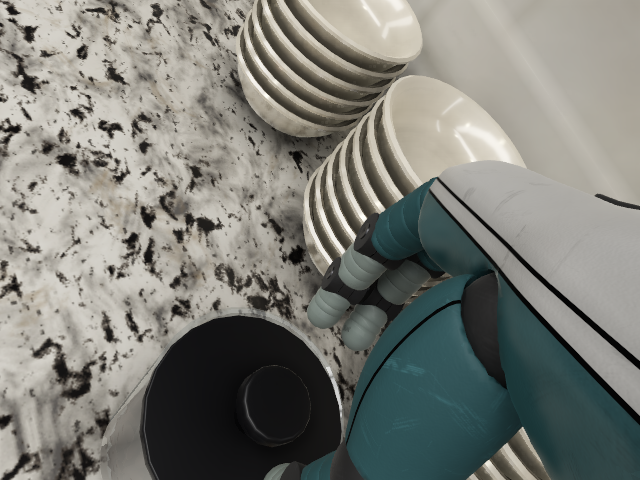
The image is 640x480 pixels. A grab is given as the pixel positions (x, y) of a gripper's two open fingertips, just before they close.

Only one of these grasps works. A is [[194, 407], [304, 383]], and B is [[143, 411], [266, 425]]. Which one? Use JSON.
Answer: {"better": "A", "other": "finger_hits_object"}

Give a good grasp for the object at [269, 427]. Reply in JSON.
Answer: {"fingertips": [[233, 356], [283, 473]]}

